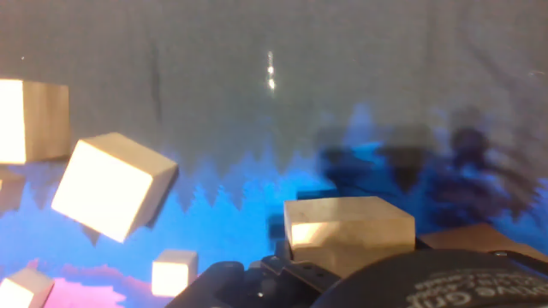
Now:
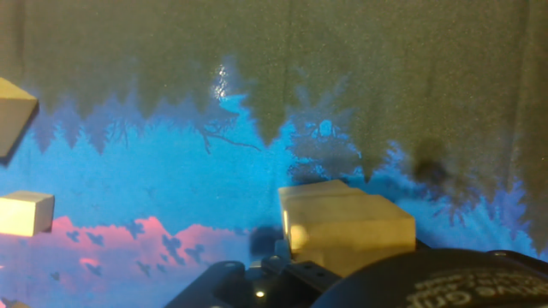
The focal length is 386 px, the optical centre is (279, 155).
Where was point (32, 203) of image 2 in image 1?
[185, 264]
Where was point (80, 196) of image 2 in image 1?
[222, 253]
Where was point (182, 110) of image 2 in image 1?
[316, 163]
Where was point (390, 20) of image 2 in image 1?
[535, 49]
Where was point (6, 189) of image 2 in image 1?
[153, 250]
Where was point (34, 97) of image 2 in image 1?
[175, 162]
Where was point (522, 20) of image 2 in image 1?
out of view
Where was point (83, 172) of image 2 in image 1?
[224, 230]
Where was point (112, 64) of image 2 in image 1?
[246, 123]
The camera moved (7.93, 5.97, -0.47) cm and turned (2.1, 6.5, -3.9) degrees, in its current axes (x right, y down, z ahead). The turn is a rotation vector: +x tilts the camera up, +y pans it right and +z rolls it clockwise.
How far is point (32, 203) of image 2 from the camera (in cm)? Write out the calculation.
In image 1: (185, 264)
Lens distortion: small
With the camera's turn undone = (185, 264) rotated by (-2.1, -6.5, 3.9) degrees = (128, 275)
Disparity in x = 128 − 32 = 96 px
Pixels from centre = 128 − 279 = -151 px
Depth = (focal length × move right − pixels from centre × move ahead) / disparity = (386 × 7.93 − (-151) × (-0.47)) / 96 = (3060.98 − 70.97) / 96 = 2990.01 / 96 = 31.1 cm
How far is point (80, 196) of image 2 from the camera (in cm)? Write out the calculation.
In image 1: (222, 253)
Lens distortion: small
With the camera's turn undone = (222, 253) rotated by (-2.1, -6.5, 3.9) degrees = (168, 265)
Disparity in x = 168 − 80 = 88 px
Pixels from centre = 168 − 279 = -111 px
Depth = (focal length × move right − pixels from centre × move ahead) / disparity = (386 × 7.93 − (-111) × (-0.47)) / 88 = (3060.98 − 52.17) / 88 = 3008.81 / 88 = 34.2 cm
